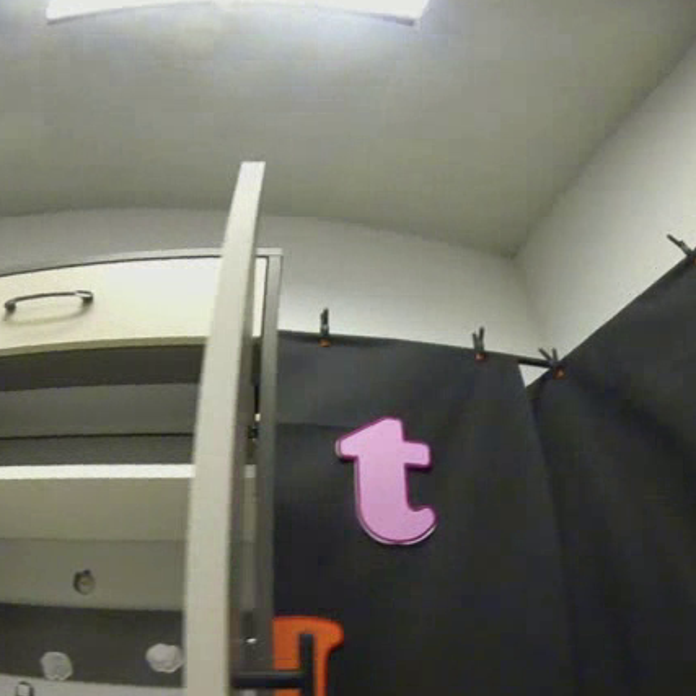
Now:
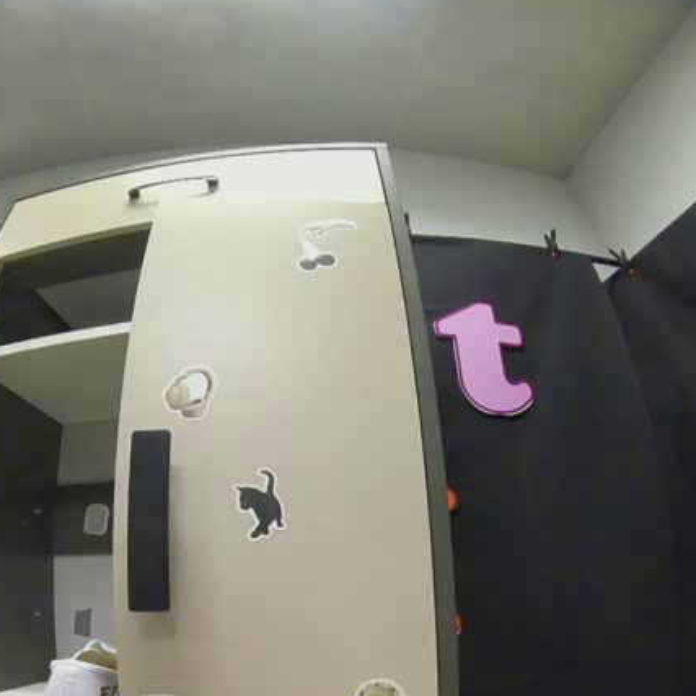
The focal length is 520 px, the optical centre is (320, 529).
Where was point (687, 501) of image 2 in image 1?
[591, 631]
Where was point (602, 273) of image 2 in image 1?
[528, 376]
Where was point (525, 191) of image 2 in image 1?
[467, 275]
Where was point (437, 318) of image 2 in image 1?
[340, 437]
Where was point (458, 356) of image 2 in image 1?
[359, 479]
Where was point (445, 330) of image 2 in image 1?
[347, 450]
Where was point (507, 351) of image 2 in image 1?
[413, 472]
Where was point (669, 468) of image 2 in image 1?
[575, 596]
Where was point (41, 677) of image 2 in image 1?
out of view
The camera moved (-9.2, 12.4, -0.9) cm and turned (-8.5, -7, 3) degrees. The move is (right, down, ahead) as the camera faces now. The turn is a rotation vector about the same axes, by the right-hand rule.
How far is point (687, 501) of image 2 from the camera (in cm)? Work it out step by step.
In image 1: (591, 631)
Lens distortion: too large to triangulate
Estimated depth ≈ 82.5 cm
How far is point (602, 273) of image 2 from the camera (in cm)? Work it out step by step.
In image 1: (528, 376)
Lens distortion: too large to triangulate
Estimated depth ≈ 105.5 cm
